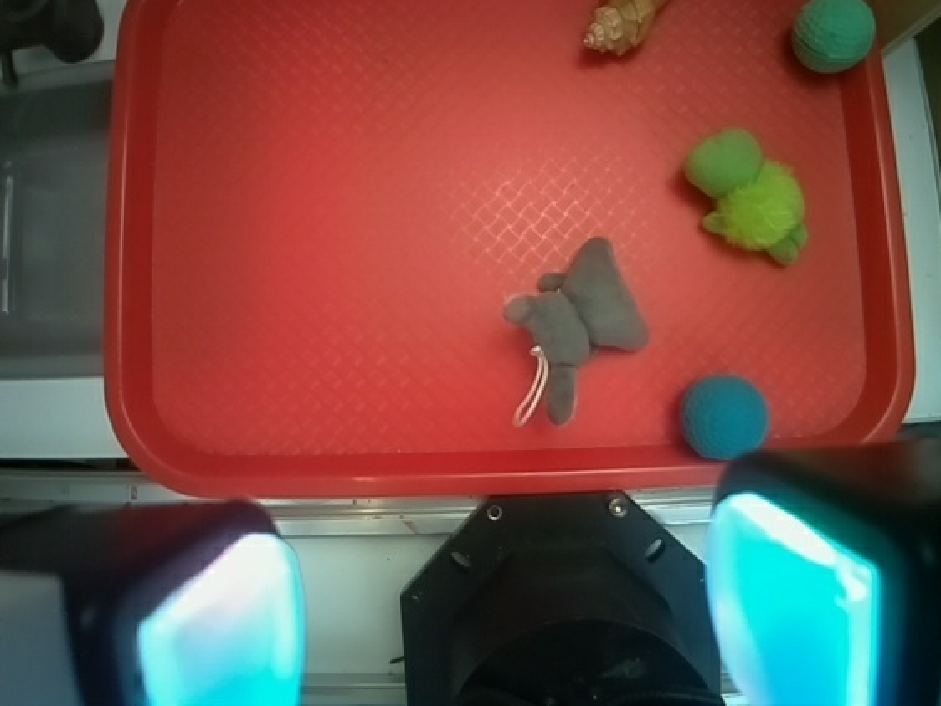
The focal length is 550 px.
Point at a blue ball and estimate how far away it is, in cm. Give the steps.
Position in the image: (724, 415)
Opposite edges: (682, 418), (769, 418)
Apparent size = 769 - 682 = 87 px
True size ≈ 4.2 cm
Distance from the camera = focal length · true size / apparent size = 550 · 4.2 / 87 = 26.6 cm
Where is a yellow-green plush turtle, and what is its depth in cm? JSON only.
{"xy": [749, 194], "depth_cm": 26.4}
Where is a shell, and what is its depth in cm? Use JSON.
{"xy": [632, 14], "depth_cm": 27.3}
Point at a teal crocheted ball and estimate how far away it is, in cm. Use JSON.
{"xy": [833, 32], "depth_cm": 26.7}
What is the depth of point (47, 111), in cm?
30.0
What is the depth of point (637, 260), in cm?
28.5
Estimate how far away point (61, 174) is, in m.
0.30
